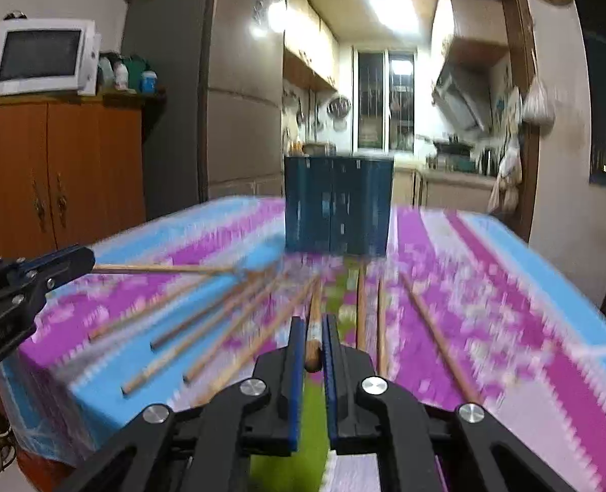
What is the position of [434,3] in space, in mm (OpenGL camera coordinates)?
(1116, 2129, -1922)

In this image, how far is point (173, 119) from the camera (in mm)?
1035

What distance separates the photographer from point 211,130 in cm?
100.9

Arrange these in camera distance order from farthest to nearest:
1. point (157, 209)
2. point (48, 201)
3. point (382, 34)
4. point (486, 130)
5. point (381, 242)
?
point (382, 34) > point (486, 130) > point (157, 209) > point (48, 201) > point (381, 242)

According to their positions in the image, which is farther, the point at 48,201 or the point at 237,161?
the point at 237,161

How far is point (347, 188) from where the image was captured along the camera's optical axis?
0.39 m

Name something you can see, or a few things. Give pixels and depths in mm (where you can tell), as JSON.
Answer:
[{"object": "flowered tablecloth", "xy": [541, 322], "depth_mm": 237}, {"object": "microwave", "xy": [40, 63]}, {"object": "dark blue slotted utensil holder", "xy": [337, 205], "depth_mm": 398}, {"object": "wooden cabinet", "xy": [32, 175]}]

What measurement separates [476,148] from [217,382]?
256.5 centimetres

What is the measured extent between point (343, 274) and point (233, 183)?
90.5cm

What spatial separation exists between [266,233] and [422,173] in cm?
157.5

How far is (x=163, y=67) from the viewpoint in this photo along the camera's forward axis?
1.00 metres

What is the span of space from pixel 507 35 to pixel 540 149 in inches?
30.82

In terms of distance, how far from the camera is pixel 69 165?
72.7 cm

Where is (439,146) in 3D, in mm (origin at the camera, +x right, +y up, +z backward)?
(1069, 788, -2208)

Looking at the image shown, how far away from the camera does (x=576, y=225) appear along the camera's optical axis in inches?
46.21

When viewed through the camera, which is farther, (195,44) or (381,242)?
(195,44)

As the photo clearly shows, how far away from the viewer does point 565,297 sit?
28.2 cm

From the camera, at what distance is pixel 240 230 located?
1.826ft
